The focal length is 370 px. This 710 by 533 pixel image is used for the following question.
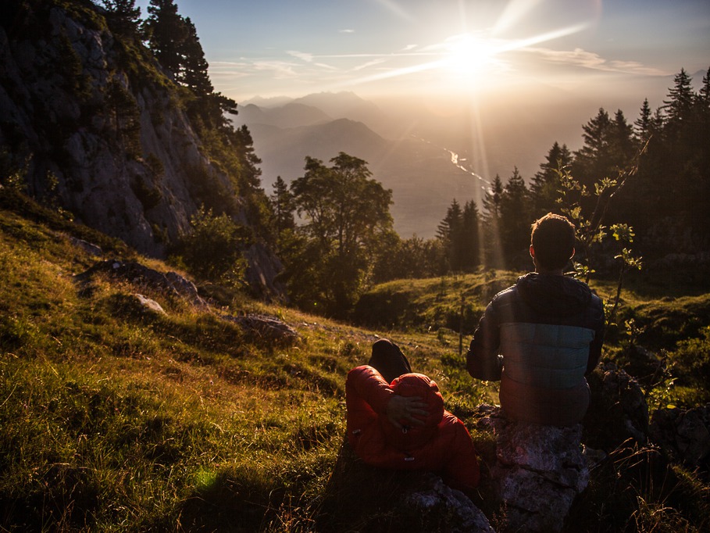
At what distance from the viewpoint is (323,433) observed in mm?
4517

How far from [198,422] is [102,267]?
865 centimetres

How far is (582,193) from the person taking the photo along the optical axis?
677 centimetres

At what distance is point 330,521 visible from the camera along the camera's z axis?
295 cm

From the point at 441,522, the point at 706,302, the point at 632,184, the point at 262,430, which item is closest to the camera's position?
the point at 441,522

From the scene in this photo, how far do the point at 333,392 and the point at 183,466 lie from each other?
391 cm

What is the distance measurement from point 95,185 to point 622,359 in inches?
1341

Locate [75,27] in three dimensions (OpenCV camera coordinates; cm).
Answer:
(-2452, -2089, 3088)

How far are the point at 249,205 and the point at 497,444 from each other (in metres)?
58.2

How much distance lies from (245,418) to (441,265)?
73.3m

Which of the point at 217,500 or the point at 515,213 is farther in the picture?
the point at 515,213

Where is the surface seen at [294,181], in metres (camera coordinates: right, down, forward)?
(-5.22, -7.18, 30.83)

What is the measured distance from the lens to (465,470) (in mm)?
3524

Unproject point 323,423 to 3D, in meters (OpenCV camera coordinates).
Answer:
(-0.41, 2.03, 4.71)

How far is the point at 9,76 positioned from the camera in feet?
83.2

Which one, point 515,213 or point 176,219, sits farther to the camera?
point 515,213

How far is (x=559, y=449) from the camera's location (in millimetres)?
3669

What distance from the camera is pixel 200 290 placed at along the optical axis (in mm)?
13085

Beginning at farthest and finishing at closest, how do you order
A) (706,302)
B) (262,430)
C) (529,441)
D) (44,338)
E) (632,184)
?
(632,184) → (706,302) → (44,338) → (262,430) → (529,441)

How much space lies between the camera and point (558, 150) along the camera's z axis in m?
64.5

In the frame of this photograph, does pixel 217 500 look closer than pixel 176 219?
Yes

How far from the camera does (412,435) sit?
327 cm

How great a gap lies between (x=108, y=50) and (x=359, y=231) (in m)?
32.0
